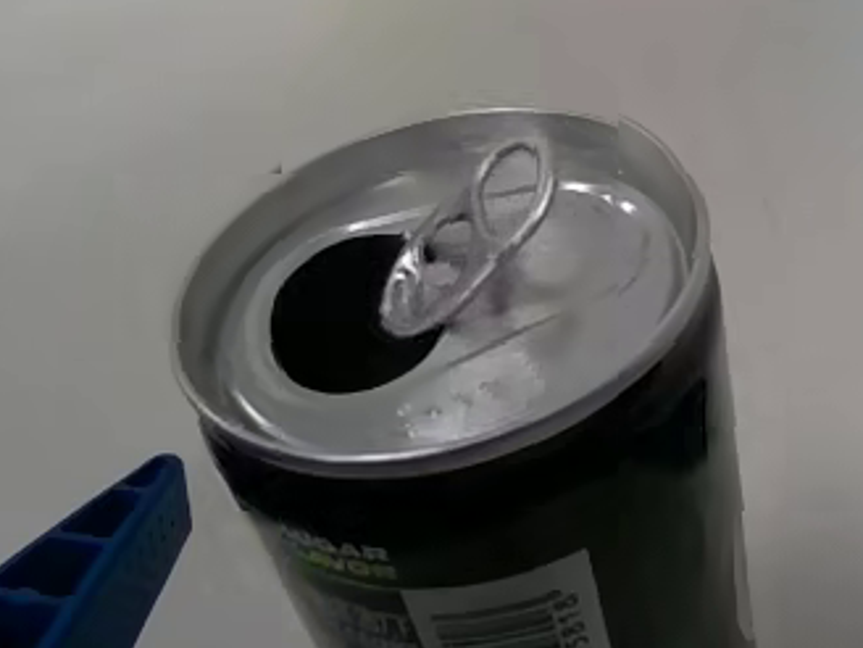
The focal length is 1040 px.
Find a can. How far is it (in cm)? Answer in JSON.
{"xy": [490, 433], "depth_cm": 8.0}
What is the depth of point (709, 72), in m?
0.34
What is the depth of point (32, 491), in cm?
22.5
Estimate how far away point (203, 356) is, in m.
0.09
